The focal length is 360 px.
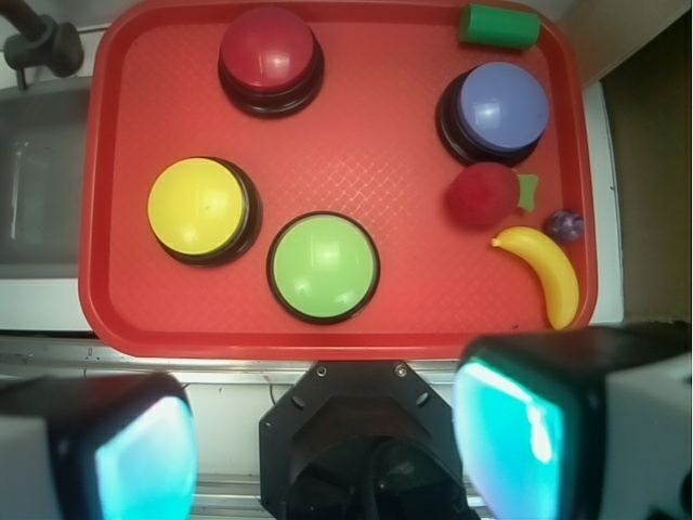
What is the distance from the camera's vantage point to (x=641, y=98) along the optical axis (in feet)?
0.880

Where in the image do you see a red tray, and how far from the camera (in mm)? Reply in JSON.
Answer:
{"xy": [119, 131], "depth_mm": 289}

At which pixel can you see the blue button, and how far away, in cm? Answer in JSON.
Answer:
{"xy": [502, 104], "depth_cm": 26.4}

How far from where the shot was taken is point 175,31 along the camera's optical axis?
0.296m

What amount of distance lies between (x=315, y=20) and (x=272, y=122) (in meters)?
0.101

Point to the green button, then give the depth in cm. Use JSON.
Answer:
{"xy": [324, 265], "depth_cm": 25.2}

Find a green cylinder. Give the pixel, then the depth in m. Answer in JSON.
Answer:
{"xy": [498, 25], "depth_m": 0.277}

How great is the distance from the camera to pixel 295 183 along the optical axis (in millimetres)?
289

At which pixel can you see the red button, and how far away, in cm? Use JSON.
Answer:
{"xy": [267, 50], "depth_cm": 25.6}

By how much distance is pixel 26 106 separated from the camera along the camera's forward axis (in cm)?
29.0

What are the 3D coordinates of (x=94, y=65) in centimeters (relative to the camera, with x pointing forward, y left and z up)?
(27.7, 19.5, 16.6)

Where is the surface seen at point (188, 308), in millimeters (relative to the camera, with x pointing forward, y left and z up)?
(281, 111, -34)

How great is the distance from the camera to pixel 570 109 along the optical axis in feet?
0.950

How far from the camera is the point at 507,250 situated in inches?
11.31

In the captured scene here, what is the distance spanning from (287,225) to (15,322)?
0.805ft

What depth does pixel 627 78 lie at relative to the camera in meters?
0.279

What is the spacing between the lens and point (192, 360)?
11.00 inches

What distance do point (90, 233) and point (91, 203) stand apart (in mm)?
24

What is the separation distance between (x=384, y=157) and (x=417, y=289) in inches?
4.37

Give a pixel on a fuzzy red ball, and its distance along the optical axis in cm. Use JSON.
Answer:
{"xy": [483, 193], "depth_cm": 25.5}
